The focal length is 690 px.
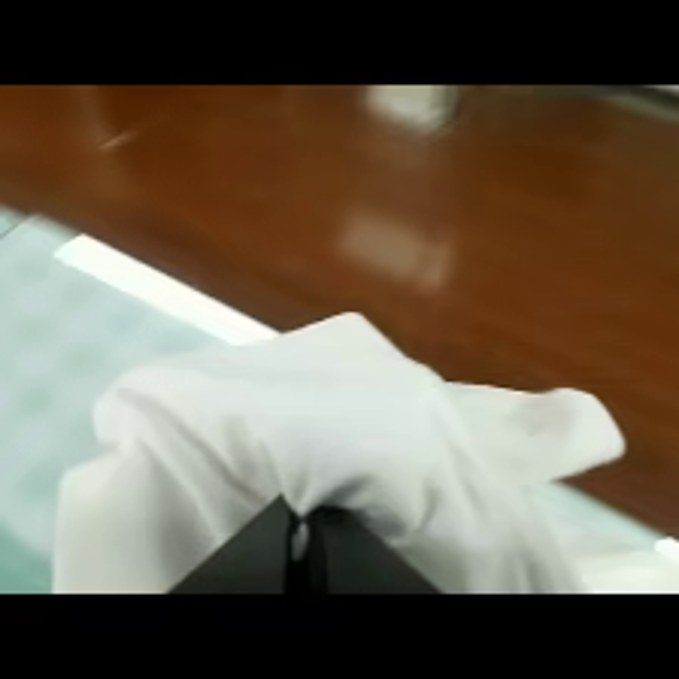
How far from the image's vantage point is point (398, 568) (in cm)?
14.4
